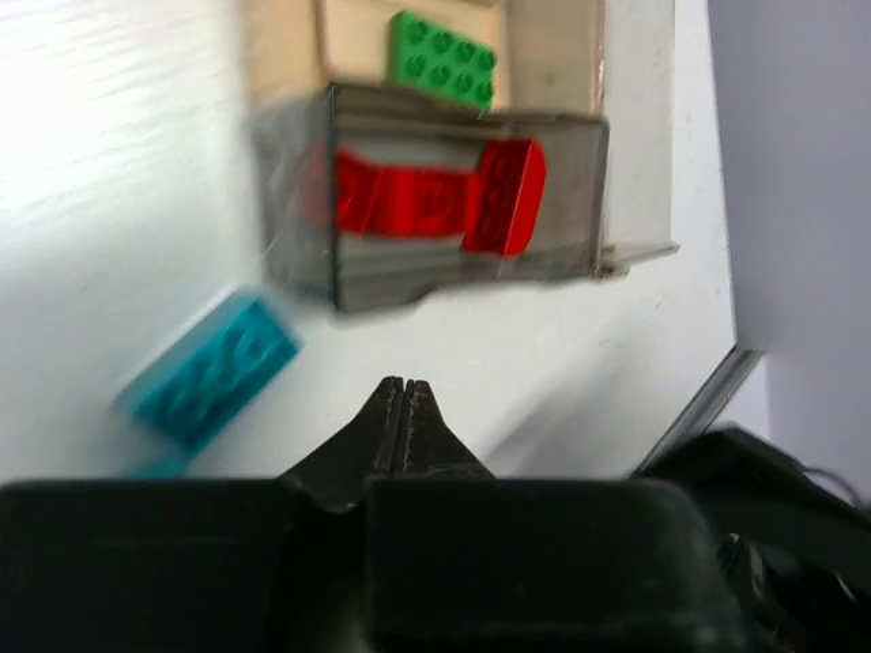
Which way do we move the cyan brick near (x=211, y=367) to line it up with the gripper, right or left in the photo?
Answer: right
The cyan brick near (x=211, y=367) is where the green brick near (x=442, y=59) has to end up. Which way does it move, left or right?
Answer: left
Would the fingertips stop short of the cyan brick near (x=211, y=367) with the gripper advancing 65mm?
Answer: No
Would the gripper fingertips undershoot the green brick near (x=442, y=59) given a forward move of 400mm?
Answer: No
